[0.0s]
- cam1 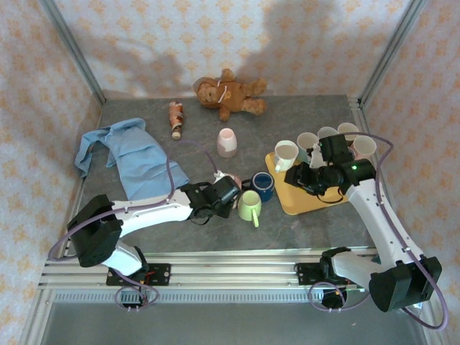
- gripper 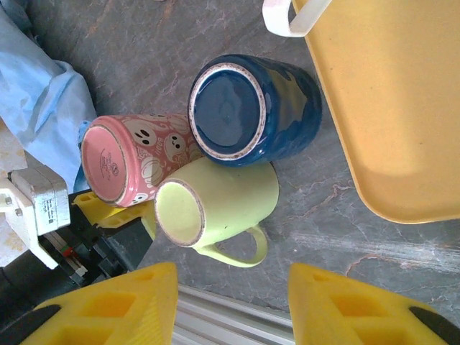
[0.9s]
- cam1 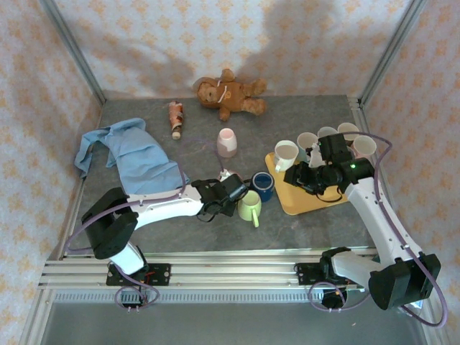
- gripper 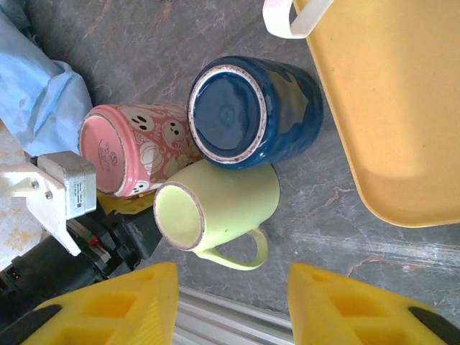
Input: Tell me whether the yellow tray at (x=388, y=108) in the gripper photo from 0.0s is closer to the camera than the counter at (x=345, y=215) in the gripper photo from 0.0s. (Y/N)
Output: Y.
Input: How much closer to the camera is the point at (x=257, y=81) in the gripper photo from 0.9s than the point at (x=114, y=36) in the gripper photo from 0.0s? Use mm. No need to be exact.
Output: 213
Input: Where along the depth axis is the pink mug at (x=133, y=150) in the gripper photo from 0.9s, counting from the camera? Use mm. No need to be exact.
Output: 232
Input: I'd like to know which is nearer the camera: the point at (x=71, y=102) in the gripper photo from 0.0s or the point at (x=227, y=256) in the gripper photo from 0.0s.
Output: point at (x=227, y=256) in the gripper photo from 0.0s
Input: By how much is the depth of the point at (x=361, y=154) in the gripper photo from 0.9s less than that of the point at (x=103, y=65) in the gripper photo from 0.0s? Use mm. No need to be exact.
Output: 191
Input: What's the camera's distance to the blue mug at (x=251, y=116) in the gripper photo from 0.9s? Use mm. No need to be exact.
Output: 190
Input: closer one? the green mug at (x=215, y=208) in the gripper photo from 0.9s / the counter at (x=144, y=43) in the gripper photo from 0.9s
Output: green mug
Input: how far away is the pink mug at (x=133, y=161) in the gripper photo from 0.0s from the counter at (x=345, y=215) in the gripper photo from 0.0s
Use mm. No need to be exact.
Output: 191
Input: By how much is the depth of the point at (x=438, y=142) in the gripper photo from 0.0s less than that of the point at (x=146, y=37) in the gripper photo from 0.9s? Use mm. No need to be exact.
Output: 152
